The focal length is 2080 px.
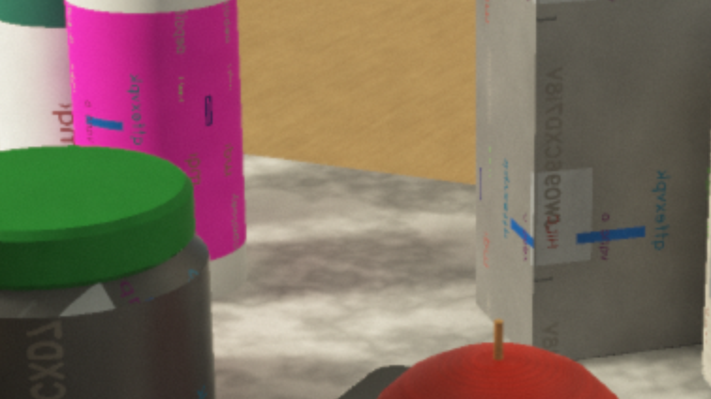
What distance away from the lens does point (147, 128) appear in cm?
73.9

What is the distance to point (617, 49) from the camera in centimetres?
67.3

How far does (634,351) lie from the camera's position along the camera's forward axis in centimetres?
70.9

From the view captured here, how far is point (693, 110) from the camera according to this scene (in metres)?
0.687

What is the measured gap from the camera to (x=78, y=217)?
0.500 metres

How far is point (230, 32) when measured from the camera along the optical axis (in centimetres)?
74.8

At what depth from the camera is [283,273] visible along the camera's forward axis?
2.594 ft
